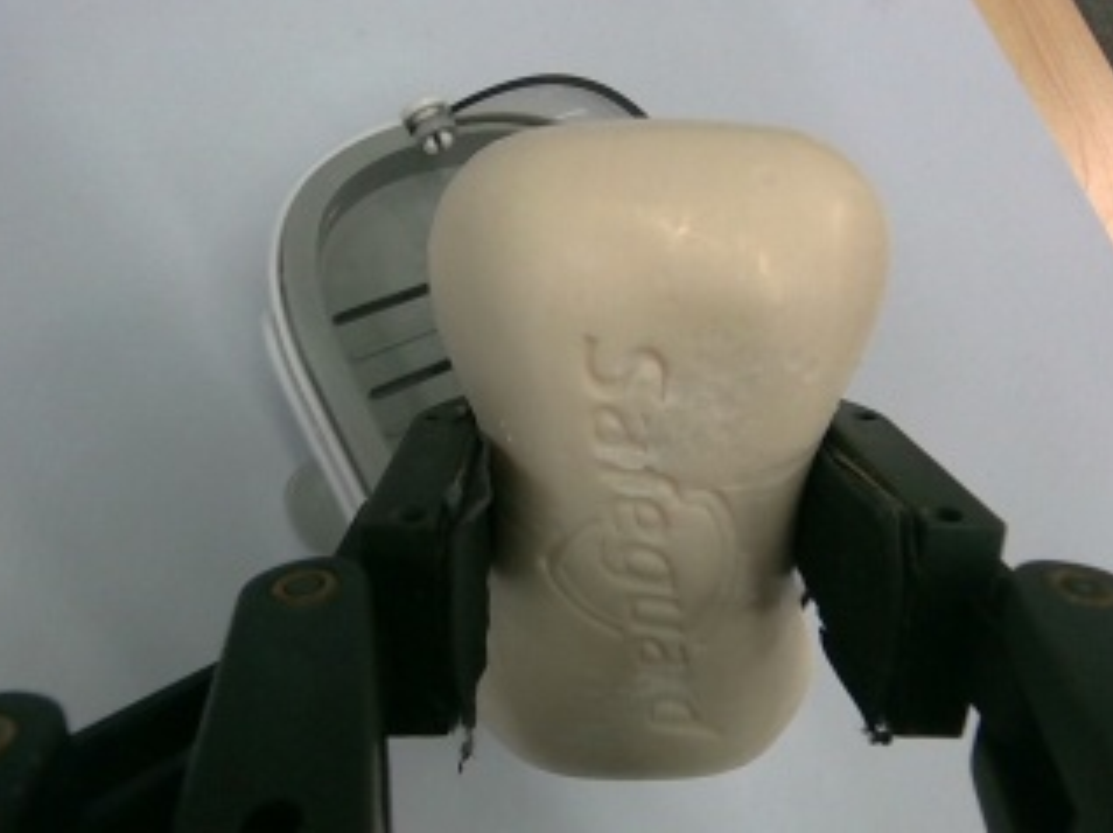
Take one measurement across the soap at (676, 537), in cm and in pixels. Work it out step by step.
Real size ≈ 7.9 cm
Edges: (650, 120), (691, 776)
Size in the image = sqrt((691 - 650)^2 + (776 - 120)^2) = 657 px
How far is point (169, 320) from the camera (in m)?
0.18
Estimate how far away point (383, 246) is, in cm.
15.5
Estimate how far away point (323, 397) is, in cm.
13.5
